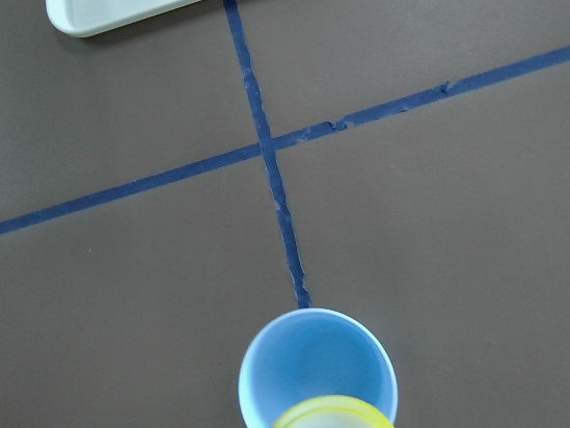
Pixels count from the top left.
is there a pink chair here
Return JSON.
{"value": false}
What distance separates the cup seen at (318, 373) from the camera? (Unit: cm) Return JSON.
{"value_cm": 29.0}
